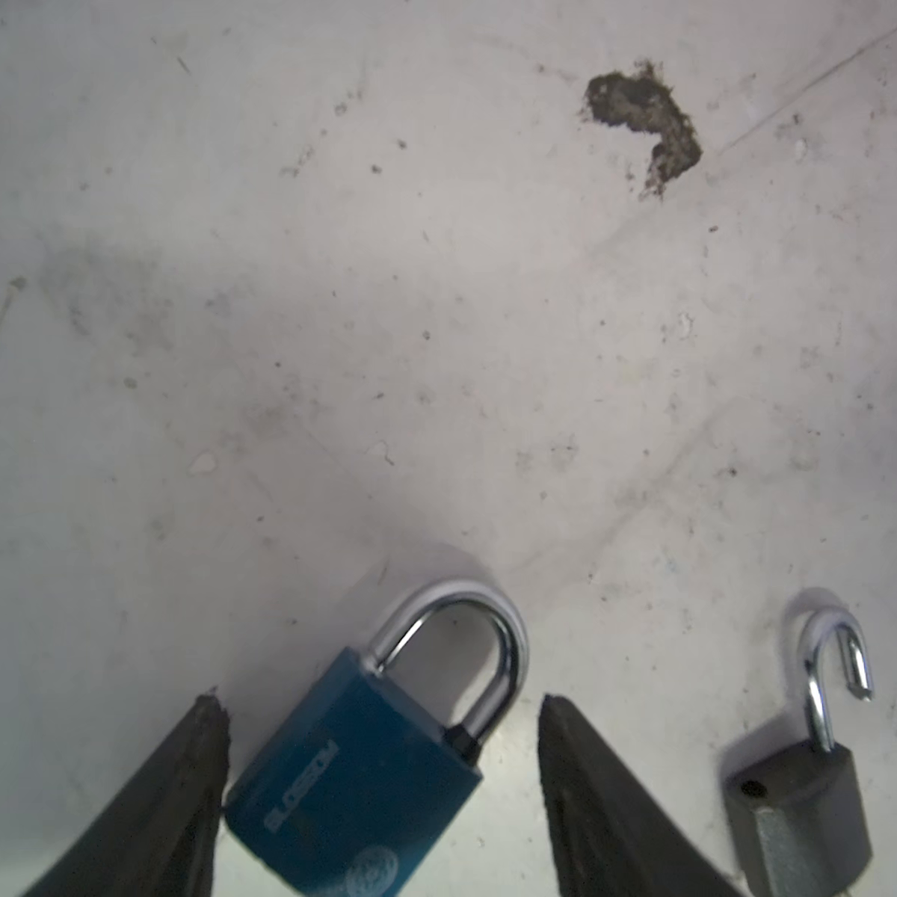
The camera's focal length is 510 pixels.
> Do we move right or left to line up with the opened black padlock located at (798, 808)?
right
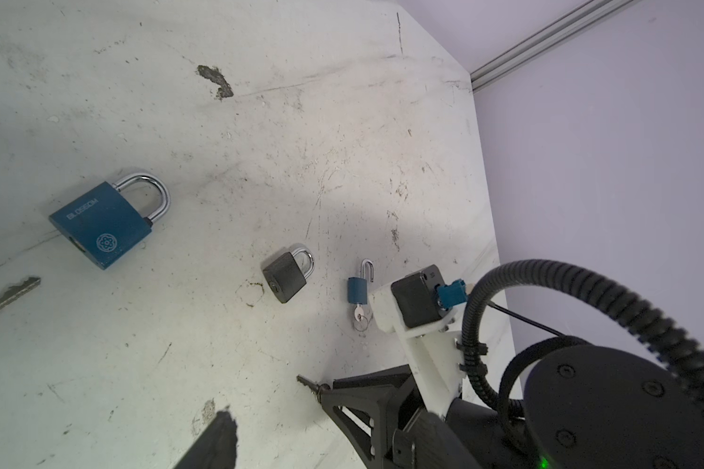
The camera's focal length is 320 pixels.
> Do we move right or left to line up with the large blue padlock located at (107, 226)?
left
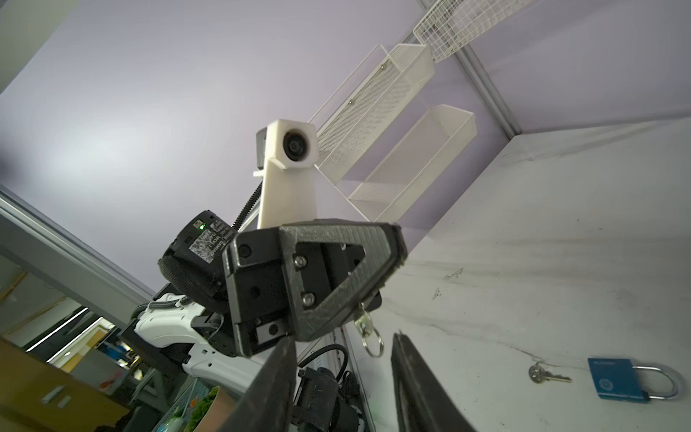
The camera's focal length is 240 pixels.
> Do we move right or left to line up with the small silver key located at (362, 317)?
right
